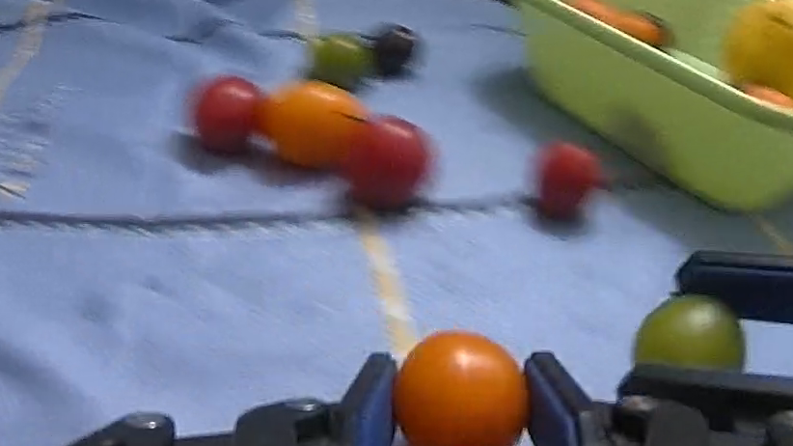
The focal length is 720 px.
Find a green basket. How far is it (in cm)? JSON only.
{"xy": [646, 111], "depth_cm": 27.0}
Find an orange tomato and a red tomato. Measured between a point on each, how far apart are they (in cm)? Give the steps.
Orange tomato: pixel (461, 394), depth ≈ 13.4 cm
Red tomato: pixel (568, 174), depth ≈ 23.8 cm
Gap across the image ≈ 5.7 cm
Depth gap = 23.8 - 13.4 = 10.4 cm
Total distance = √(gap across the image² + depth gap²) = √(5.7² + 10.4²) = 11.9 cm
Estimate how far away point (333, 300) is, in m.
0.195
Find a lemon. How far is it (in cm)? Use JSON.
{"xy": [784, 48], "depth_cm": 31.2}
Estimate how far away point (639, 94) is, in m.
0.267
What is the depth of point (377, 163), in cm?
22.4
